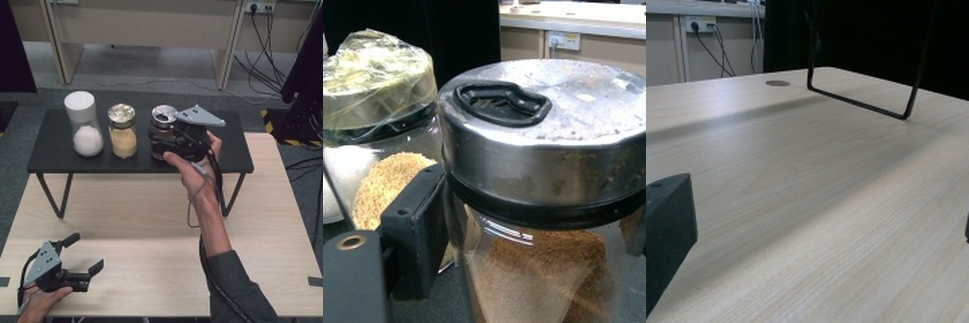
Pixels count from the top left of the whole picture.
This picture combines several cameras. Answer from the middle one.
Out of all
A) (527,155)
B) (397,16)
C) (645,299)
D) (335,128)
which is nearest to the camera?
(527,155)

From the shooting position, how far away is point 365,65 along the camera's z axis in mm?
111

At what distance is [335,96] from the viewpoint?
0.107 metres

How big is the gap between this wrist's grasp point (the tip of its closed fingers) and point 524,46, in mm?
1672

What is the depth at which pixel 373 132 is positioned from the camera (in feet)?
0.372

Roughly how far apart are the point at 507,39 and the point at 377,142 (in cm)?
171.5

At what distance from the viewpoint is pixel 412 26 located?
128.7cm

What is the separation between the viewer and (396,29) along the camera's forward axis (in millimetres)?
1254

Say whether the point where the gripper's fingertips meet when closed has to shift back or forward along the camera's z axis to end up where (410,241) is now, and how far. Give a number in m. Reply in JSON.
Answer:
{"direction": "back", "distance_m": 0.043}

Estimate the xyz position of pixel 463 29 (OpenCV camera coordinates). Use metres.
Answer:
(-0.092, -0.610, 1.359)

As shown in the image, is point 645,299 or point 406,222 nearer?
point 406,222

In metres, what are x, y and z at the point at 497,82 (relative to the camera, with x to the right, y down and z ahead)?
(0.003, -0.017, 0.061)

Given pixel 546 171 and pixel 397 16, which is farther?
pixel 397 16

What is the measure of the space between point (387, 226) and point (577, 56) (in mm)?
1612

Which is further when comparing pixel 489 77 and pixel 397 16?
pixel 397 16

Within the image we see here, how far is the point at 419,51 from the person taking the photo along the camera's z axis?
0.125 m

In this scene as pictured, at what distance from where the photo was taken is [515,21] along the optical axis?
158.5 cm

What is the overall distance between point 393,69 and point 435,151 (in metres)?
0.036

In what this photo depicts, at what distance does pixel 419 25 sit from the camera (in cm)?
129.5

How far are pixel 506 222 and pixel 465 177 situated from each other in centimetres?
1.2

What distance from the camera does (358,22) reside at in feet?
3.846

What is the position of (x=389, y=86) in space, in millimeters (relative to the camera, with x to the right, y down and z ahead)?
(-34, -27, 109)

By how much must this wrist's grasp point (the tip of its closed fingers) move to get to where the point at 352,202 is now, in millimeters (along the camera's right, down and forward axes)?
(-80, 12, 27)

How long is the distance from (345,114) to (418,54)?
3.8cm

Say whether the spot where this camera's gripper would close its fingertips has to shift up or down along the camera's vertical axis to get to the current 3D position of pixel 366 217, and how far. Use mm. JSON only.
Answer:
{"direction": "down", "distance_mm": 19}

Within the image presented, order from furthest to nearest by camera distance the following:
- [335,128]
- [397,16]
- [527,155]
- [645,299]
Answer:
[397,16]
[645,299]
[335,128]
[527,155]
